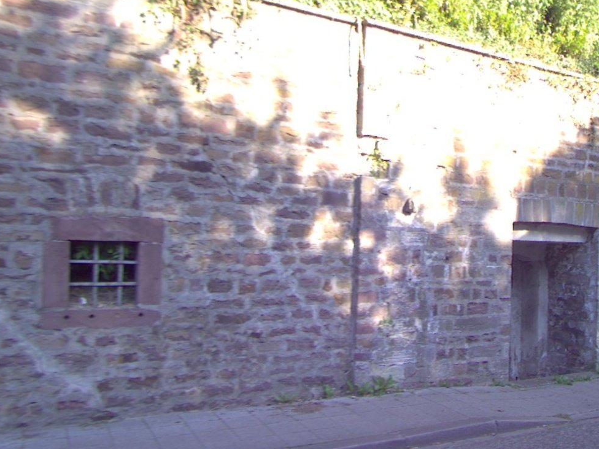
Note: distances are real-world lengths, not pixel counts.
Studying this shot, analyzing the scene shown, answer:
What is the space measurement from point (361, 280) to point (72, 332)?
271 centimetres

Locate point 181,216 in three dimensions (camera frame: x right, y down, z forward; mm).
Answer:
(-1038, -68, 5703)

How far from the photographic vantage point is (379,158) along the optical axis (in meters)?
6.51

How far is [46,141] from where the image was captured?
5254 millimetres

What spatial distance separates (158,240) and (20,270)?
1075 millimetres

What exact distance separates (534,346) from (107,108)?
667cm

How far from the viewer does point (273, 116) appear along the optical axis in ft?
20.0

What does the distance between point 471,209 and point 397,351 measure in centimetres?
185

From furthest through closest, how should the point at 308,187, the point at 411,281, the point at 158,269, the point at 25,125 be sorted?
the point at 411,281, the point at 308,187, the point at 158,269, the point at 25,125

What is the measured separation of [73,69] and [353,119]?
2604 millimetres

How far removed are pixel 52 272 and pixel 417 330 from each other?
365 centimetres

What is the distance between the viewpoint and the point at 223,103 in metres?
5.83

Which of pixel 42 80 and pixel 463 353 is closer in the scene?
pixel 42 80

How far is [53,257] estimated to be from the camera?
5.30m

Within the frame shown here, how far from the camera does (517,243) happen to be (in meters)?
8.62

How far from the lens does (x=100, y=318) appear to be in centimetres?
546

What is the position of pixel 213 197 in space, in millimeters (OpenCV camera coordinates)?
(-777, -236, 5840)

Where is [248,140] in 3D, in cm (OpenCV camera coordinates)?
(-46, -77, 595)

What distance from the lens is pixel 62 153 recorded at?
5344mm

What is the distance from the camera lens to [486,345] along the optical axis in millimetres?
7025

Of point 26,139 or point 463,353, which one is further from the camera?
point 463,353

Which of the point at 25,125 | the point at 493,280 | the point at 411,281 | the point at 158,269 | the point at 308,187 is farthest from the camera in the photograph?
the point at 493,280

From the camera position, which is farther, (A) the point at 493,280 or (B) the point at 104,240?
(A) the point at 493,280
